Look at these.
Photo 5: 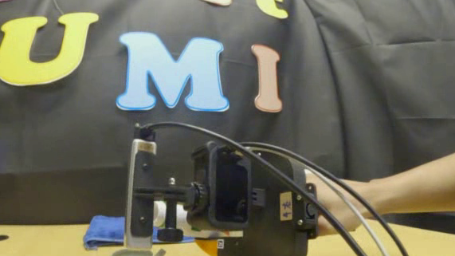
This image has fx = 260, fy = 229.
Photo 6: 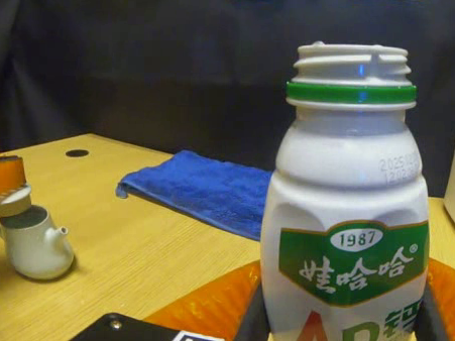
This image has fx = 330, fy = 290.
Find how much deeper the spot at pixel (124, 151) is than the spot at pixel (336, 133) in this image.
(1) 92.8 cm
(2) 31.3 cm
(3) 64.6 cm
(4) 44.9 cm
(3) 64.6 cm
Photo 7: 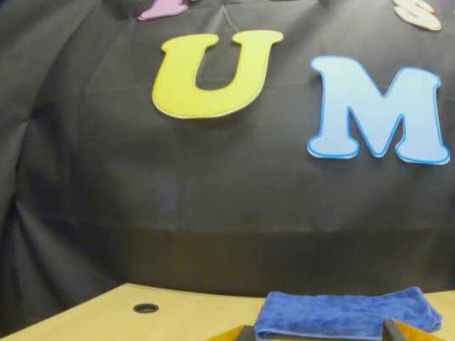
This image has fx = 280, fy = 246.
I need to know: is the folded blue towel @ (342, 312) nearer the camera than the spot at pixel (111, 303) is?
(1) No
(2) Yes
(2) Yes
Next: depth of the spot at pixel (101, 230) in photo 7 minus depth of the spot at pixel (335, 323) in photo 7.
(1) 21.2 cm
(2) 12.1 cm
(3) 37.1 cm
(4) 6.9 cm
(3) 37.1 cm
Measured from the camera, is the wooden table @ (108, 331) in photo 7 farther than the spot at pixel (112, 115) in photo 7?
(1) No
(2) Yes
(1) No
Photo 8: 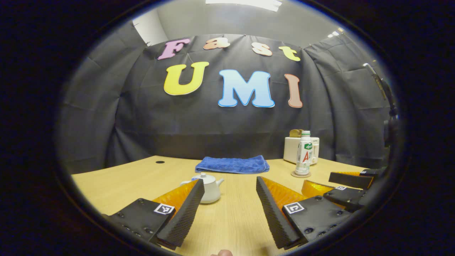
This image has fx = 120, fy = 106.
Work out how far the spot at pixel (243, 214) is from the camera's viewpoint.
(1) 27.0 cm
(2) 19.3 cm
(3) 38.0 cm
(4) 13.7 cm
(2) 19.3 cm
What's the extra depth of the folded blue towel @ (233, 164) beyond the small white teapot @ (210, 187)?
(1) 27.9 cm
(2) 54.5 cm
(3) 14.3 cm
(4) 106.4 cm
(1) 27.9 cm
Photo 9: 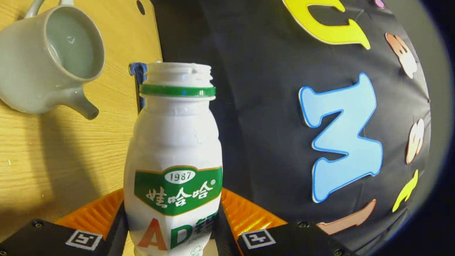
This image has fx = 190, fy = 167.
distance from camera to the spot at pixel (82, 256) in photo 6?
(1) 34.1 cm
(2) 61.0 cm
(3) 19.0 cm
(1) 34.1 cm
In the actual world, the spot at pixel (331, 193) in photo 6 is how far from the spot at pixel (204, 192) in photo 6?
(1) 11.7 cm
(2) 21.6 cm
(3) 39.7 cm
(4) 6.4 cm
(3) 39.7 cm
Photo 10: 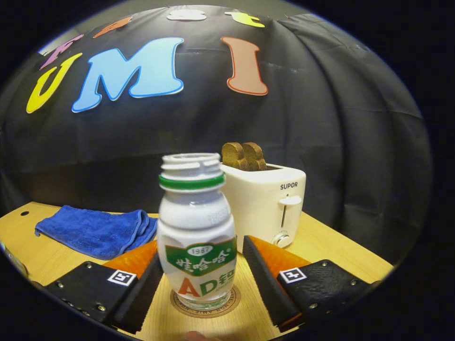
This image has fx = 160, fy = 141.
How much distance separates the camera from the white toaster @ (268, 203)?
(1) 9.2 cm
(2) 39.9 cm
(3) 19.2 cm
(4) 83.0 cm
(3) 19.2 cm
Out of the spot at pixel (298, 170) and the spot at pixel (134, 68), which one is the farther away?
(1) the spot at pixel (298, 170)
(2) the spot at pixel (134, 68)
(2) the spot at pixel (134, 68)
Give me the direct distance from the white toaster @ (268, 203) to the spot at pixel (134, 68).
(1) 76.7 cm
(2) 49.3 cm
(2) 49.3 cm
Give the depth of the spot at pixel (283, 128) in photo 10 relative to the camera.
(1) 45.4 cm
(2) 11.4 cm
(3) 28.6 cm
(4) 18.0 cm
(1) 45.4 cm
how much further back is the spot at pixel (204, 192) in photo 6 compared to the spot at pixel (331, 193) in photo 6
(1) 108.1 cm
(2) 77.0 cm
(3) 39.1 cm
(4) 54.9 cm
(3) 39.1 cm
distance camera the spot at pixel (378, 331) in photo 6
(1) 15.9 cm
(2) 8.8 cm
(2) 8.8 cm
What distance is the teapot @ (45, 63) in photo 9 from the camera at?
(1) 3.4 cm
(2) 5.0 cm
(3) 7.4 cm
(2) 5.0 cm
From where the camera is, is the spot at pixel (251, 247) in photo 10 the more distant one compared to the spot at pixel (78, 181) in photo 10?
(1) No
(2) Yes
(1) No
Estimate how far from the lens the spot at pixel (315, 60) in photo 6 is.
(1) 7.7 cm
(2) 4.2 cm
(1) 7.7 cm
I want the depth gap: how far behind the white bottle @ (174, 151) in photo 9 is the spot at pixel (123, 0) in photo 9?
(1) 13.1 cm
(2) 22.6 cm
(2) 22.6 cm
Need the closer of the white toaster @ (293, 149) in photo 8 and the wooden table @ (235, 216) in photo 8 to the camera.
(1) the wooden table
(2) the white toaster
(1) the wooden table
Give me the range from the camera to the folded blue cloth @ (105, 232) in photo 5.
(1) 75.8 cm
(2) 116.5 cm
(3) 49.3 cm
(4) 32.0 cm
(3) 49.3 cm
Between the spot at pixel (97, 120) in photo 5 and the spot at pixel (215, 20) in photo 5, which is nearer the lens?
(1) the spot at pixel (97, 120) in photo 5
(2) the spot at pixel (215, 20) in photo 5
(1) the spot at pixel (97, 120) in photo 5
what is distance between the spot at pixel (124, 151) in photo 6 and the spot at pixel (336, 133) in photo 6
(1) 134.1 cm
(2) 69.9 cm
(2) 69.9 cm
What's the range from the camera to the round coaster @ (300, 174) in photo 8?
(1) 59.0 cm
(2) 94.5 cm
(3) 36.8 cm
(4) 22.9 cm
(3) 36.8 cm
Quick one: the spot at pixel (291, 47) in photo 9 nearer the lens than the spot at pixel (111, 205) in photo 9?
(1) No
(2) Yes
(1) No
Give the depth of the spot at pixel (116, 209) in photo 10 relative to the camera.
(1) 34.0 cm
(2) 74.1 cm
(1) 34.0 cm
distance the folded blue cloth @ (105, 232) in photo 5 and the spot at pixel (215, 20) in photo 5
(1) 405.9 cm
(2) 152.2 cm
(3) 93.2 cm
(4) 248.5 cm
(3) 93.2 cm
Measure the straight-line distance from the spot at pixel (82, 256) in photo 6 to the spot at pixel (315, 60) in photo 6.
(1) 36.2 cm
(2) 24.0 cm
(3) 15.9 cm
(1) 36.2 cm
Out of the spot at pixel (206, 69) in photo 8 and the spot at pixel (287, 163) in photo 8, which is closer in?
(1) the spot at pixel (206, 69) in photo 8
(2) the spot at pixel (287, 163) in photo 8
(2) the spot at pixel (287, 163) in photo 8
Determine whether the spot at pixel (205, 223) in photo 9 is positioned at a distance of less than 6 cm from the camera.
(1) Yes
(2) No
(2) No
